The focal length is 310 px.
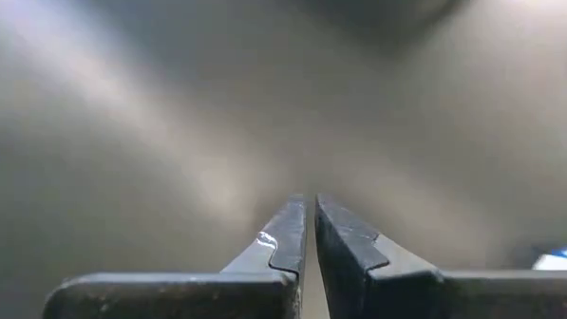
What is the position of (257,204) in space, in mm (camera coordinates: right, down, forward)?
(-20, 36, 247)

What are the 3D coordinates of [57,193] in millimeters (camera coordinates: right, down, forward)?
(-195, 29, 268)

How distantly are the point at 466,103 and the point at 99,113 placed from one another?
30.7cm

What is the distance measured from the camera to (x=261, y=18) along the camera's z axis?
0.876 feet

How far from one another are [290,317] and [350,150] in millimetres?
206

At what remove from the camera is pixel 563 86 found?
0.230 meters

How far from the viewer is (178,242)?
0.250 m

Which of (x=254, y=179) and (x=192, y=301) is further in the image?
(x=254, y=179)

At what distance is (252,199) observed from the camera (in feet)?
0.812

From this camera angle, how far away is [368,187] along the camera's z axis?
238 millimetres

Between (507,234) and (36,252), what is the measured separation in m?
0.377

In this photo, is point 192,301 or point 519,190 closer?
point 192,301

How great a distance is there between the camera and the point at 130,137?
266mm

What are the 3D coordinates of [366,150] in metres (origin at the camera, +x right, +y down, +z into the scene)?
(0.065, -0.007, 0.242)

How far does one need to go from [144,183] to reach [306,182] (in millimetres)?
135

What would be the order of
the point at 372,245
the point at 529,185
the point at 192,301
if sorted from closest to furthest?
the point at 192,301 < the point at 372,245 < the point at 529,185

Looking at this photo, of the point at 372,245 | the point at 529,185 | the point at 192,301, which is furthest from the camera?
the point at 529,185

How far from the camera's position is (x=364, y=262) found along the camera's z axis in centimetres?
6.2

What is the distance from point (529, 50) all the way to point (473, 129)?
3.06 inches

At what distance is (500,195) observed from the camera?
0.741 feet

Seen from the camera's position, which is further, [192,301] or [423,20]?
[423,20]

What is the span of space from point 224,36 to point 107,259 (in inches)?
8.34

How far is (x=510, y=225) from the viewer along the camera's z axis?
222 millimetres
